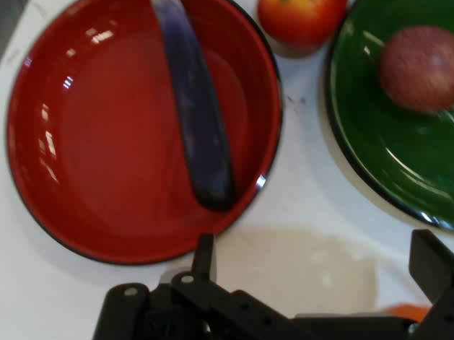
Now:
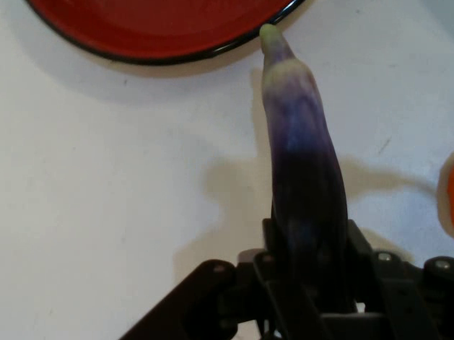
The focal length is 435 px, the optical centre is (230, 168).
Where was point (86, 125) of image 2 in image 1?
[88, 308]
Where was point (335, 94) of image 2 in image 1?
[280, 272]
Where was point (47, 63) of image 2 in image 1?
[54, 258]
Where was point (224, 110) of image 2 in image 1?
hidden
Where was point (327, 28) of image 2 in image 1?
[268, 222]
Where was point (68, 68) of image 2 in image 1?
[71, 260]
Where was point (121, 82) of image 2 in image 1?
[115, 270]
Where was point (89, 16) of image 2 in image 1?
[88, 225]
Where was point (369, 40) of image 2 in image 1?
[299, 229]
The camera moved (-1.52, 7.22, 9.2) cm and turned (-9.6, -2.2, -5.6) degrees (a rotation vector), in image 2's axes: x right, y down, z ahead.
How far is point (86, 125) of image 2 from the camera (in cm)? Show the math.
In image 1: (88, 308)
Lens distortion: small
With the camera's turn undone = (88, 308) rotated by (9.6, 2.2, 5.6) degrees = (102, 217)
Parallax in y = 217 - 125 = 92 px
Pixels from centre = 217 - 168 = 49 px
Depth = (focal length * move down - pixels from centre * move ahead) / parallax = (435 * 7.22 - 49 * 9.2) / 92 = (3140.7 - 450.8) / 92 = 2689.9 / 92 = 29.2 cm
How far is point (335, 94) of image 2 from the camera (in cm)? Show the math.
In image 1: (280, 272)
Lens distortion: small
With the camera's turn undone = (280, 272) rotated by (9.6, 2.2, 5.6) degrees = (289, 203)
Parallax in y = 203 - 94 = 109 px
Pixels from centre = 203 - 168 = 35 px
Depth = (focal length * move down - pixels from centre * move ahead) / parallax = (435 * 7.22 - 35 * 9.2) / 109 = (3140.7 - 322) / 109 = 2818.7 / 109 = 25.9 cm
